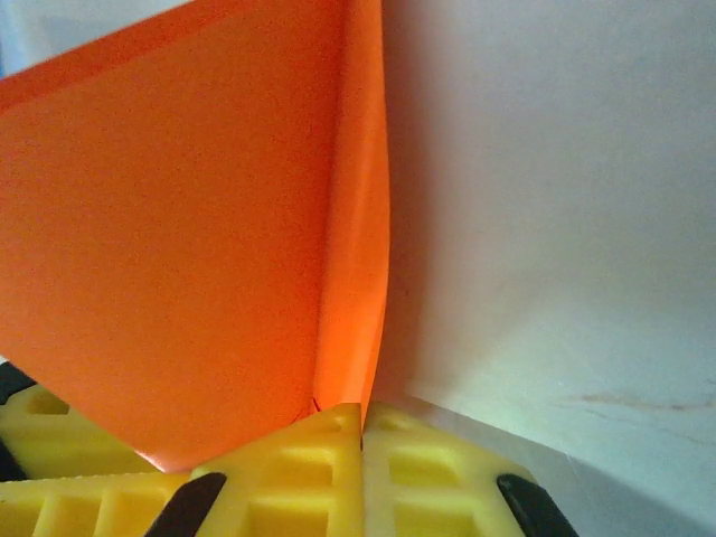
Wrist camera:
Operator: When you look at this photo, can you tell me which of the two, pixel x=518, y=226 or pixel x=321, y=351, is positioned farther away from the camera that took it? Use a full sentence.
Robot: Of the two, pixel x=518, y=226 and pixel x=321, y=351, the farther is pixel x=321, y=351.
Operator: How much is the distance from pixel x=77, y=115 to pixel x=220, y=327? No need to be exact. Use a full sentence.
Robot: Between pixel x=77, y=115 and pixel x=220, y=327, the distance is 2 inches.
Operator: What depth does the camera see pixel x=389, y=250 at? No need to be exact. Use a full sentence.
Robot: The depth of pixel x=389, y=250 is 3 inches.
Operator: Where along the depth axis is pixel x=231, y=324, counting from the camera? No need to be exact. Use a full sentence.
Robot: In this image, the depth of pixel x=231, y=324 is roughly 4 inches.
